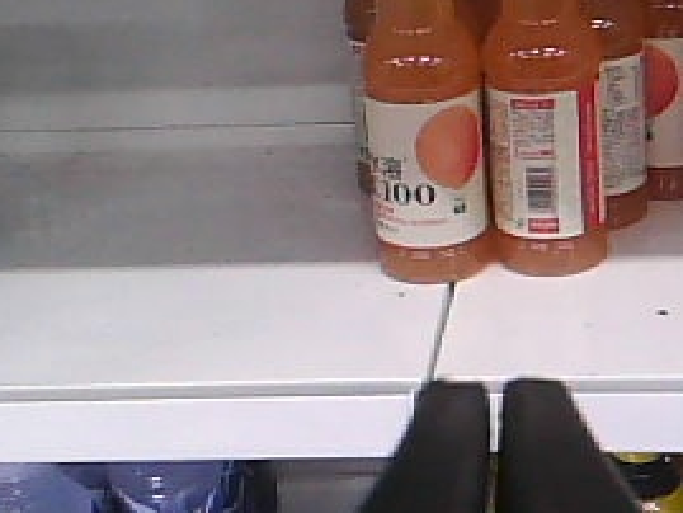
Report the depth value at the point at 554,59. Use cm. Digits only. 63.1
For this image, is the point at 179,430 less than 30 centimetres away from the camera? no
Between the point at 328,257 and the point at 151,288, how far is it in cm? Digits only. 9.9
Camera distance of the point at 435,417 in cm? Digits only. 10.8
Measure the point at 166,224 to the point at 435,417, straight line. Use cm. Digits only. 70.7
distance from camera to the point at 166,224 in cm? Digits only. 80.4
